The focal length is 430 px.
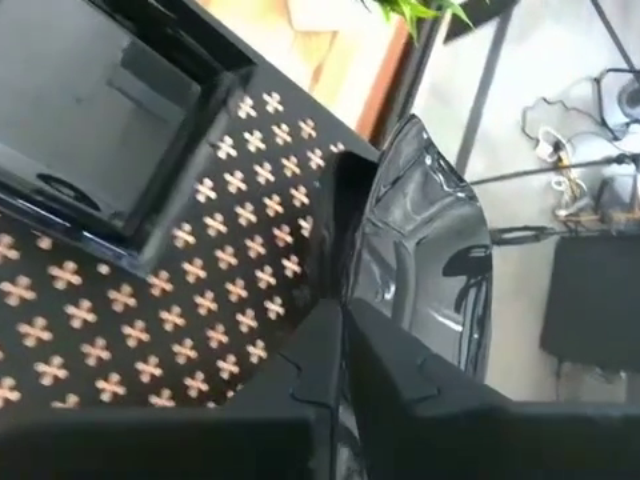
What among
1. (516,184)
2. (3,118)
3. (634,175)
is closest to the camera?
(3,118)

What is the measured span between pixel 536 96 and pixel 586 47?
0.630 metres

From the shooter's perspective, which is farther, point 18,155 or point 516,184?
point 516,184

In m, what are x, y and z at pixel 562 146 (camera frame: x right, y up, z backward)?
(1.217, 0.473, -2.215)

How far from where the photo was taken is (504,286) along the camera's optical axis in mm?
1916

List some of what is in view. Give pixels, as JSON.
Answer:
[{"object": "glossy plate", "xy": [423, 254]}]

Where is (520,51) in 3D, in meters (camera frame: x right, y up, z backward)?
(0.923, 0.868, -2.022)

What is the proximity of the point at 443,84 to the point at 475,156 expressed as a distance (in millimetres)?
323

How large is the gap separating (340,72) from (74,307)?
0.948 ft

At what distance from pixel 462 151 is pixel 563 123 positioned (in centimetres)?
84.6

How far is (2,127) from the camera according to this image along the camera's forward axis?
10.1 centimetres

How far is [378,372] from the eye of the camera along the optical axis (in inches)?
2.95

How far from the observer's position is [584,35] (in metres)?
2.384

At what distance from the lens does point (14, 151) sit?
102 mm

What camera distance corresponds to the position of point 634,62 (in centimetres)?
274.0

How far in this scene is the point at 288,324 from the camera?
0.154 meters

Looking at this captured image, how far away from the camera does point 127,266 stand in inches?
4.70

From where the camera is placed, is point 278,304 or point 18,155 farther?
point 278,304
